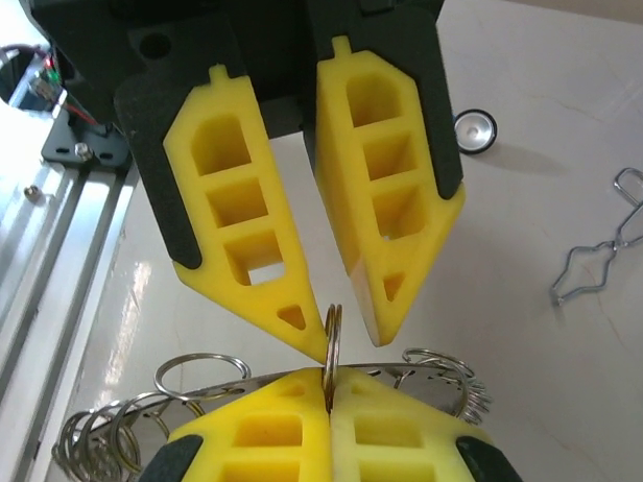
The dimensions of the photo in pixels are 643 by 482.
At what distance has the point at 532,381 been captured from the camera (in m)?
0.314

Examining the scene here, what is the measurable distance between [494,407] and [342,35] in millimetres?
299

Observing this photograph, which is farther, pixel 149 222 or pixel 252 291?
pixel 149 222

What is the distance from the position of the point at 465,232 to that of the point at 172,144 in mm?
328

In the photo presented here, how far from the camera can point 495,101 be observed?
456 mm

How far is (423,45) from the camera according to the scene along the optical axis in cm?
8.7

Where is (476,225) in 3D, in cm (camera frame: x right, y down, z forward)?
(14.2, -1.4, 37.4)

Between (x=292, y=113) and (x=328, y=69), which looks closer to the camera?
(x=328, y=69)

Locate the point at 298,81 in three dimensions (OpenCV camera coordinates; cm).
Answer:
(-0.7, -4.5, 11.6)

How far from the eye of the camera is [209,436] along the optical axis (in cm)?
6.3

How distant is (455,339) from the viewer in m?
0.321

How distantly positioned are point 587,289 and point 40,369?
0.434 meters

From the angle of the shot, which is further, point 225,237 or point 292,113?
point 292,113

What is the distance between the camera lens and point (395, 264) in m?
0.089

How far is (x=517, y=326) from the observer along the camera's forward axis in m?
0.333

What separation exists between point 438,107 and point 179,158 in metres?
0.055

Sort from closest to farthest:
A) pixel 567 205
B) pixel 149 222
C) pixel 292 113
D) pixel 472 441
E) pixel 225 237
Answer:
pixel 472 441
pixel 225 237
pixel 292 113
pixel 149 222
pixel 567 205

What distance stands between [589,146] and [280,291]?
483 millimetres

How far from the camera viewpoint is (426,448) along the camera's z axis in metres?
0.061

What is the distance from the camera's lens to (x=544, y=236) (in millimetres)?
380

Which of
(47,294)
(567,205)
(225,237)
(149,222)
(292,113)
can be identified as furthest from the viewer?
(567,205)

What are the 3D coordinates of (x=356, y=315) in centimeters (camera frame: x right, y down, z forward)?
(2.7, 5.8, 31.8)

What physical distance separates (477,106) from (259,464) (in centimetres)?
46.5
